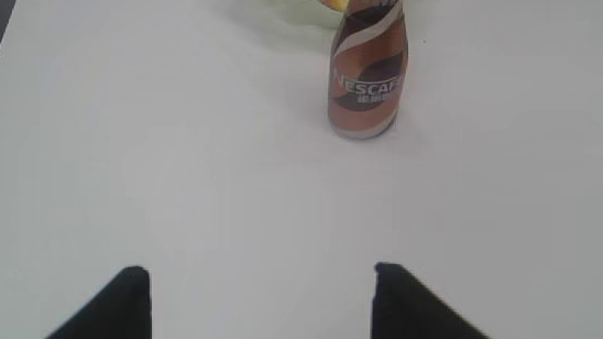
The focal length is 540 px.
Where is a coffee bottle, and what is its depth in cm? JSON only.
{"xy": [369, 47], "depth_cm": 37.7}
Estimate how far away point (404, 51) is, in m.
0.39
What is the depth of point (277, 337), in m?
0.35
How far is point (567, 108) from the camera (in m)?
0.46
